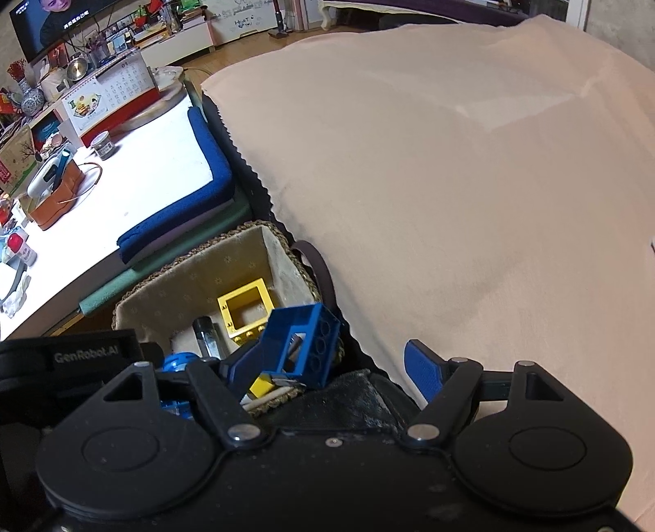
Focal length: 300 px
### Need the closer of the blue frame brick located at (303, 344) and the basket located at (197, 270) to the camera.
blue frame brick

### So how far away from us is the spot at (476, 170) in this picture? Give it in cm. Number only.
25.2

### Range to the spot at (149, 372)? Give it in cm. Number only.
7.5

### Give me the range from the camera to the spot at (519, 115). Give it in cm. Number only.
29.4

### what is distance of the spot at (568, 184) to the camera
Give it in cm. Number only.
22.6

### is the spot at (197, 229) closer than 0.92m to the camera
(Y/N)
Y.

